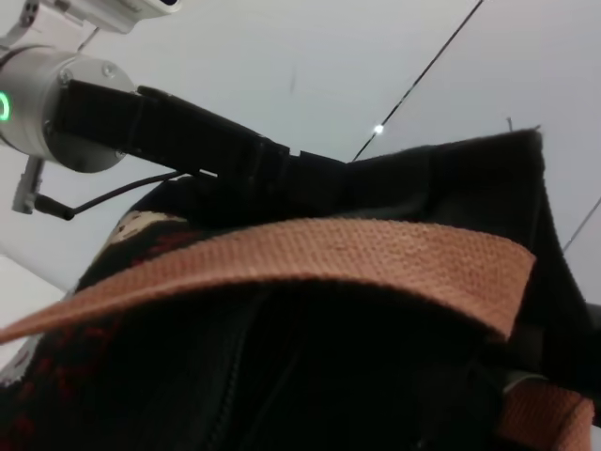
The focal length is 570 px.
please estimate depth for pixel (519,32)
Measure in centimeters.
85.3 centimeters
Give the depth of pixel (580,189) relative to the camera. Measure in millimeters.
698 millimeters
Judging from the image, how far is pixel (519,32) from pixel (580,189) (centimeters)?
28.9 centimeters
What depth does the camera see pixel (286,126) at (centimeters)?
84.8 centimeters
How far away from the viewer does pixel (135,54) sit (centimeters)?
73.4 centimeters
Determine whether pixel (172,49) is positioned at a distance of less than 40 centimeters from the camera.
no
